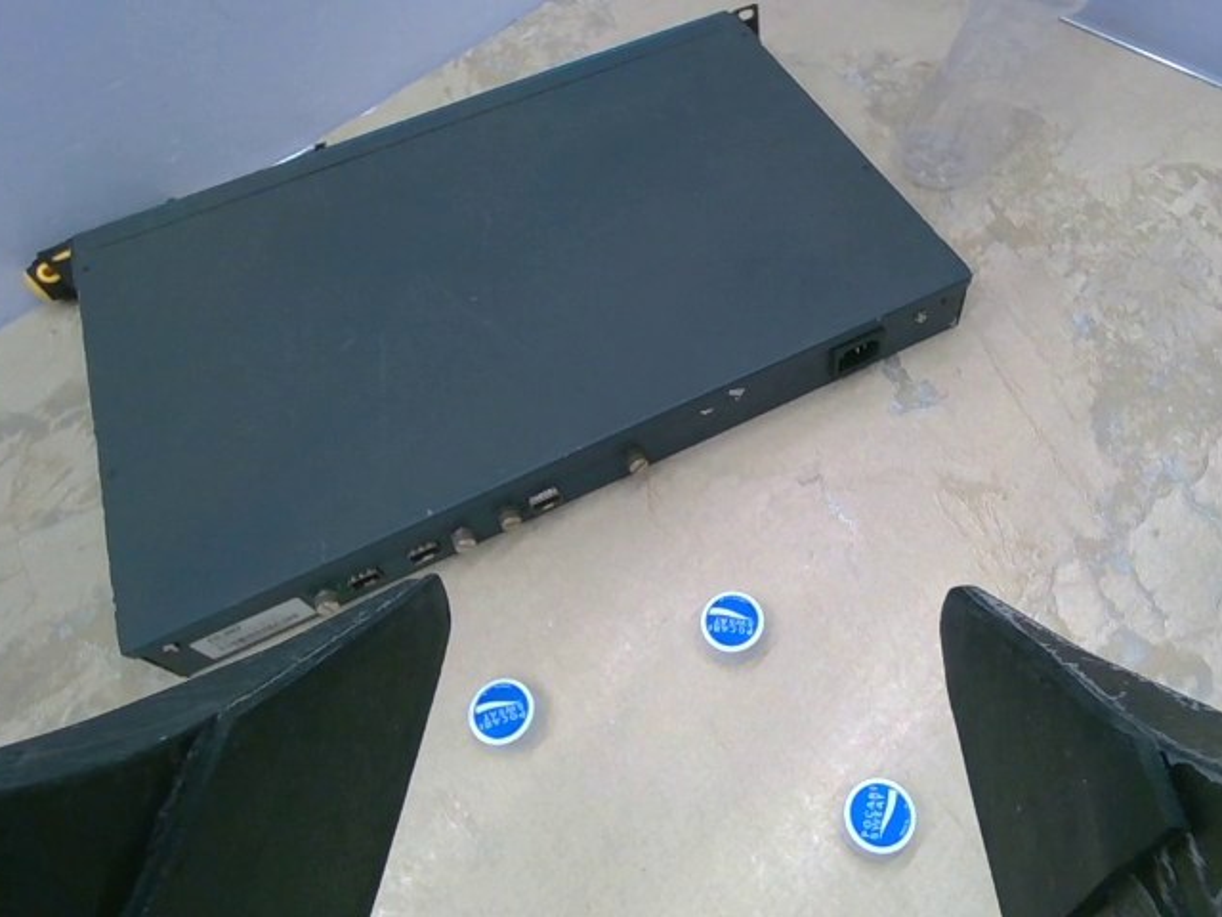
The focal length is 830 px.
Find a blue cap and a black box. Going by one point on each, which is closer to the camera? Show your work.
Blue cap: at (505, 705), depth ≈ 36.2 cm
Black box: at (455, 316), depth ≈ 44.1 cm
Comparison: 36.2 < 44.1
Closer: blue cap
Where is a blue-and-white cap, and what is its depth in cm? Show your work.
Position in the image: (730, 619)
Opposite edges: (701, 622), (764, 622)
Apparent size = 764 − 701 = 63 px
Real size ≈ 2.9 cm
Distance = focal length × real size / apparent size = 830 × 2.9 / 63 = 38.2 cm
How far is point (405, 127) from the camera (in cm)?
52.3
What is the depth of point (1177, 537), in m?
0.41
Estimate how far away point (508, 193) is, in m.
0.49
